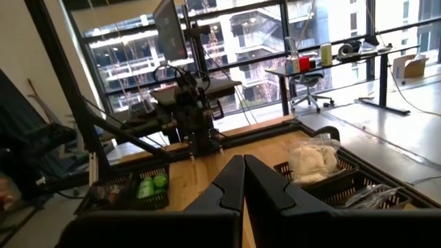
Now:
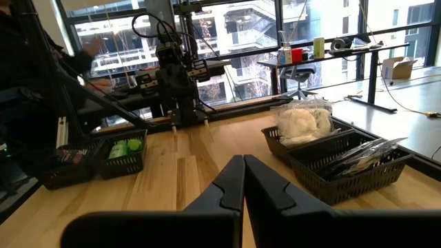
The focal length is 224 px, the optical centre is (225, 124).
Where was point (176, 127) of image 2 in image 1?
[193, 157]
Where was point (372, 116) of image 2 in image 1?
[384, 119]
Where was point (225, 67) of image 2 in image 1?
[235, 86]
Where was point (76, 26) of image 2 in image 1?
[89, 44]
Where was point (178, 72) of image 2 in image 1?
[195, 114]
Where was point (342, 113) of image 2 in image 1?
[353, 117]
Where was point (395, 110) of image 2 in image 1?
[409, 112]
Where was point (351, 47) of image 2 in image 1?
[359, 52]
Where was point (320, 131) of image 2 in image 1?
[327, 168]
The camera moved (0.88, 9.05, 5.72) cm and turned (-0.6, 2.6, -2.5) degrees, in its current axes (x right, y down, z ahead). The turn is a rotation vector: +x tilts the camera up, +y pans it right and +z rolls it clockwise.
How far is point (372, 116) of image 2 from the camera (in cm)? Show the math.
In image 1: (384, 119)
Lens distortion: small
With the camera's turn undone = (384, 119) rotated by (0.6, -2.6, 2.5) degrees = (369, 123)
Parallax in y = 123 - 116 = 7 px, too small to triangulate
Depth by eye ≈ 271.9 cm
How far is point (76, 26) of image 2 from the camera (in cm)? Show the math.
In image 1: (89, 44)
Lens distortion: small
With the camera's turn undone = (89, 44) rotated by (0.6, -2.6, 2.5) degrees = (78, 33)
Parallax in y = 33 - 26 = 7 px, too small to triangulate
Depth by eye ≈ 325.5 cm
